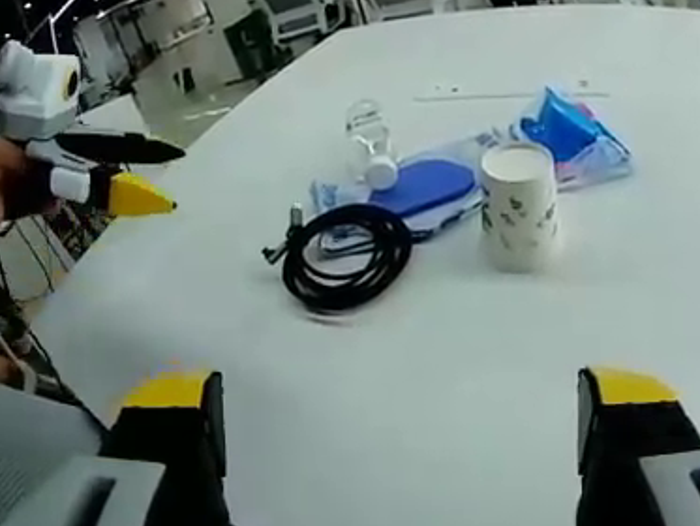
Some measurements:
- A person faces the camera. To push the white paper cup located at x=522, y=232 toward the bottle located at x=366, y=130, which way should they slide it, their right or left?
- right
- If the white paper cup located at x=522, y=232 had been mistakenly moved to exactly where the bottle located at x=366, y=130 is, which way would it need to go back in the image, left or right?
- right
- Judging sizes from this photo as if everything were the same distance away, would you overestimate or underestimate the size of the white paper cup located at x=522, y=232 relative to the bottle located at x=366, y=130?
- overestimate
